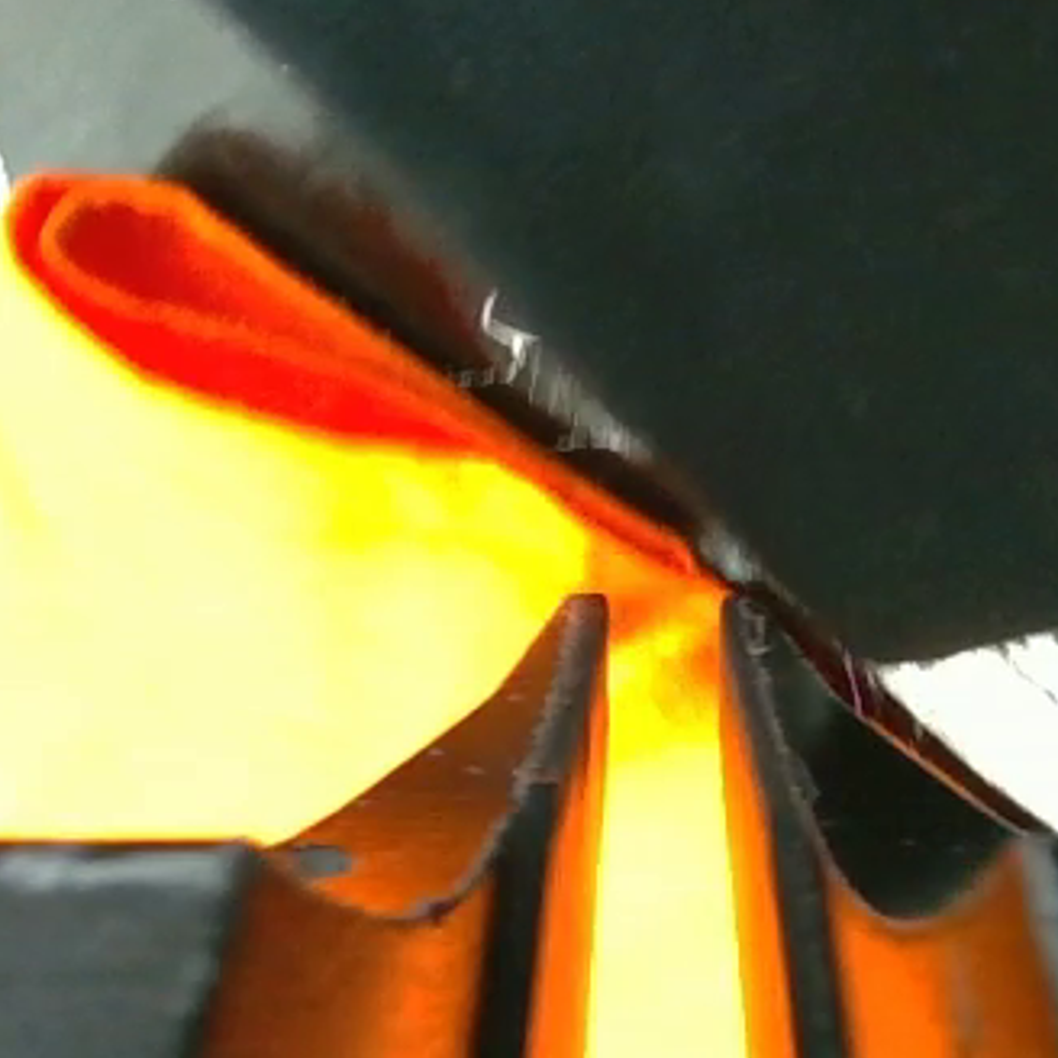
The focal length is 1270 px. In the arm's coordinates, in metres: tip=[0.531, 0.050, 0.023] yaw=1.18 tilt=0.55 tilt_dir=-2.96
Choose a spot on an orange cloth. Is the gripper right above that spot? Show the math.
Orange cloth: at (214, 549)
Going straight down, the gripper lands at: (666, 619)
Offset right in the image ≈ -0.060 m
Offset up in the image ≈ 0.002 m
Image right, in the arm's axes = (cos(yaw), sin(yaw)) = (cos(1.18), sin(1.18)) = (0.381, 0.925)
Image up, in the arm's axes = (-sin(yaw), cos(yaw)) = (-0.925, 0.381)
Move = offset right × image right + offset up × image up = -0.060 × (0.381, 0.925) + 0.002 × (-0.925, 0.381) = (-0.025, -0.055) m
Target = tip + move = (0.531, 0.050) + (-0.025, -0.055) = (0.506, -0.005) m
Distance to move = √((-0.025)² + (-0.055)²) = 0.060 m
Lined up (within 0.02 m)? 0.060 ≥ 0.02, so no
